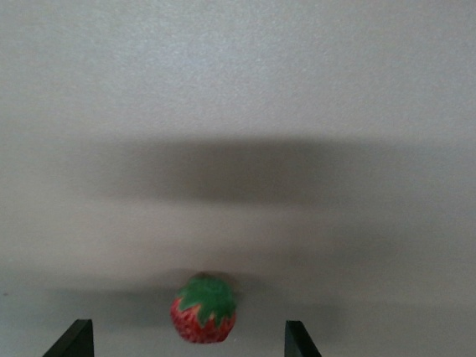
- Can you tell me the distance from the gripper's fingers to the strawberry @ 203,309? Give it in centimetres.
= 2.1
